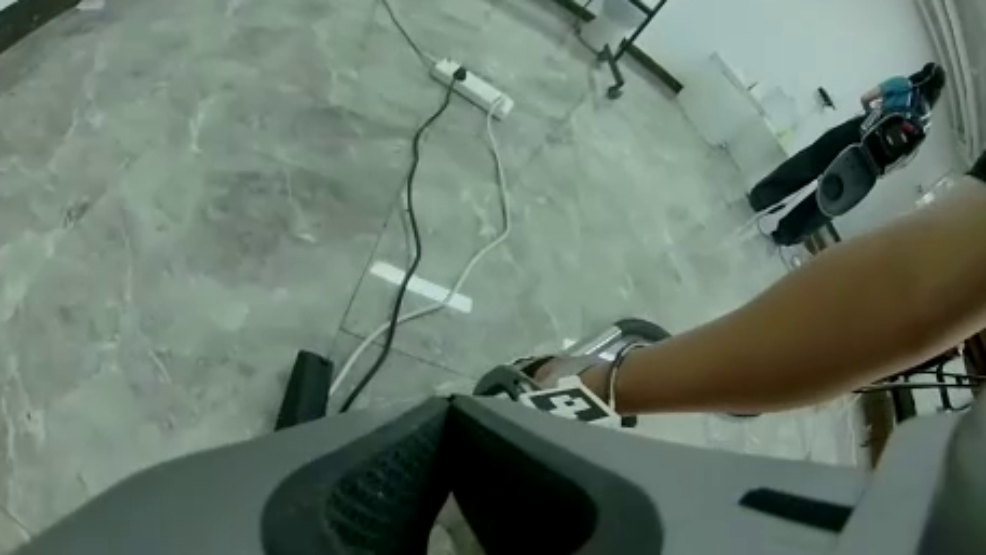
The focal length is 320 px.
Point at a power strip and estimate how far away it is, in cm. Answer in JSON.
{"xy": [473, 91], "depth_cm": 81.8}
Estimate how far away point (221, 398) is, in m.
0.310
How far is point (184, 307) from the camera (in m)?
0.341
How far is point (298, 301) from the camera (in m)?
0.411
